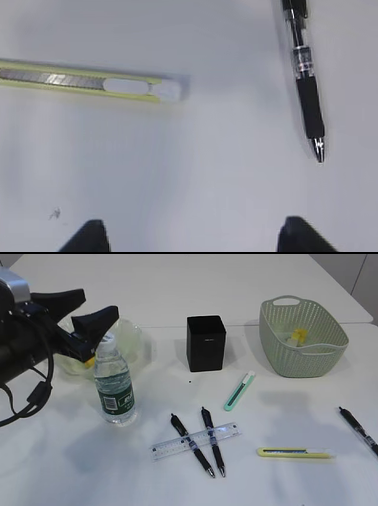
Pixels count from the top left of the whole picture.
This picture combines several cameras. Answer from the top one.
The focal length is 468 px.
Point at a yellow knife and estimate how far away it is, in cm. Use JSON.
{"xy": [82, 82], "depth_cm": 29.6}
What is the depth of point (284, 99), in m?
0.299
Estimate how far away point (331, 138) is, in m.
0.299
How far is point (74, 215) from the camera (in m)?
0.310
